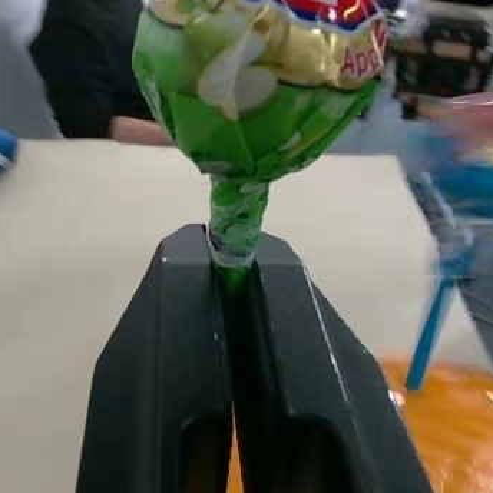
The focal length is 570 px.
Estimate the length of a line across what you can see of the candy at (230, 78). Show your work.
True span ~ 3.0 cm
Opposite edges: (143, 14), (326, 148)
Apparent span = sqrt((326 - 143)**2 + (148 - 14)**2) = 227 px
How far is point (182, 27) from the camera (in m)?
0.070
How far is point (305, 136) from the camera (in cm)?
7.0
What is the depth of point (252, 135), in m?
0.069
